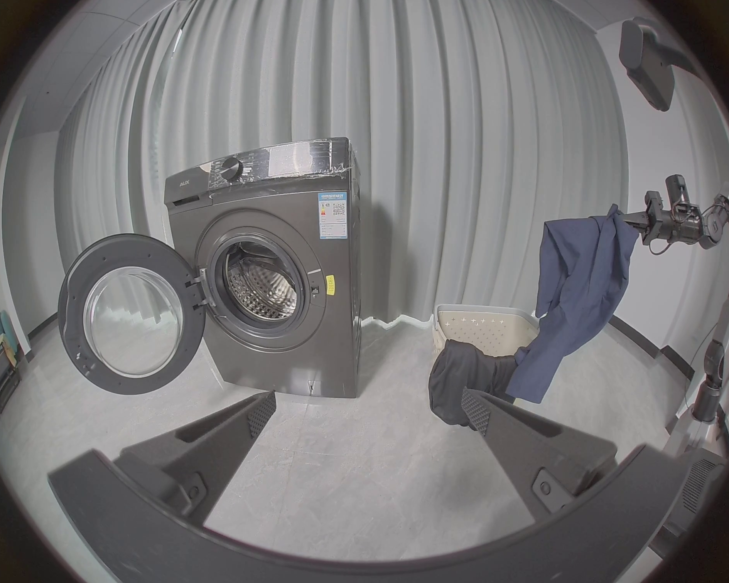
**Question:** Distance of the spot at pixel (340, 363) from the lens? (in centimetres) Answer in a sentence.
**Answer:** The spot at pixel (340, 363) appears at a camera distance of 63.5 cm.

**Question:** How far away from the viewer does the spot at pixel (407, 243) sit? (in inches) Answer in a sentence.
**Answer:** The spot at pixel (407, 243) lies at roughly 43.3 in from the camera.

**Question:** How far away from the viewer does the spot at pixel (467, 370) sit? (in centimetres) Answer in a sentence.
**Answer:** From the viewpoint of this photo, the spot at pixel (467, 370) is 45.1 cm away.

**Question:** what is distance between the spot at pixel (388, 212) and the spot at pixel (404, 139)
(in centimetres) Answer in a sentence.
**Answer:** In the real scene, the spot at pixel (388, 212) and the spot at pixel (404, 139) are separated by 38.7 cm, point to point.

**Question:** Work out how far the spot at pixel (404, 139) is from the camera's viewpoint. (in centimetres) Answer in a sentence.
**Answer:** In this image, the depth of the spot at pixel (404, 139) is roughly 83.5 cm.

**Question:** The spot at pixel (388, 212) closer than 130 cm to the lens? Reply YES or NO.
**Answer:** YES.

